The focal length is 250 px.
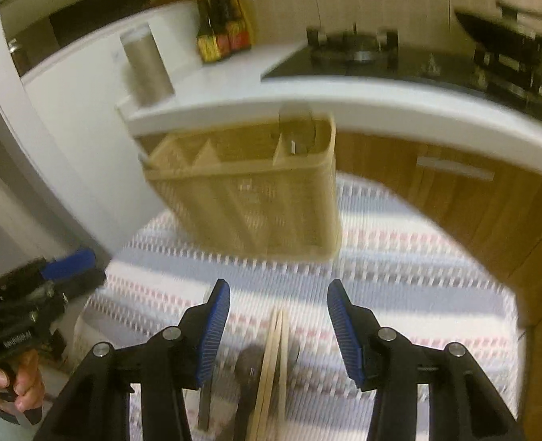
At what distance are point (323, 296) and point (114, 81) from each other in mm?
622

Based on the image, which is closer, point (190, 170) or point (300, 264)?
point (190, 170)

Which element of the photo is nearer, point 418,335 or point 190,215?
point 418,335

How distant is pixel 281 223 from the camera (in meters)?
0.228

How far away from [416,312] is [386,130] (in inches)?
9.51

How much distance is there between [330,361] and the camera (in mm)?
202

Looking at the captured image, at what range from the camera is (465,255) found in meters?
0.224

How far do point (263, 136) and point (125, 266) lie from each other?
0.301 metres

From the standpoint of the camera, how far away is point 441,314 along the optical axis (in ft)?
0.638

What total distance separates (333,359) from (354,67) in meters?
0.464

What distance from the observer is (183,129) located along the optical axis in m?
0.450

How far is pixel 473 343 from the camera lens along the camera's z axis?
16.2 cm

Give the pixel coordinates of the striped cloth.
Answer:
(422, 247)

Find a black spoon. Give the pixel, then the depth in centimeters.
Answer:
(247, 372), 21.3 centimeters

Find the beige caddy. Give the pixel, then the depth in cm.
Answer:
(249, 199), 20.8 cm

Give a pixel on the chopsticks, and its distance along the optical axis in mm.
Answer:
(264,387), 191 mm

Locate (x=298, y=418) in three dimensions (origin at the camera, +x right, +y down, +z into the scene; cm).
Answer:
(2.3, 18.2, 17.3)

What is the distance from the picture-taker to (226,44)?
2.005 feet

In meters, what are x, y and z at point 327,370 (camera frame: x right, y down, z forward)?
(0.052, 0.141, 0.197)

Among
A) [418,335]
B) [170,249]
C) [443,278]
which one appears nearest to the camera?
[418,335]

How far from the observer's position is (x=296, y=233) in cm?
23.9
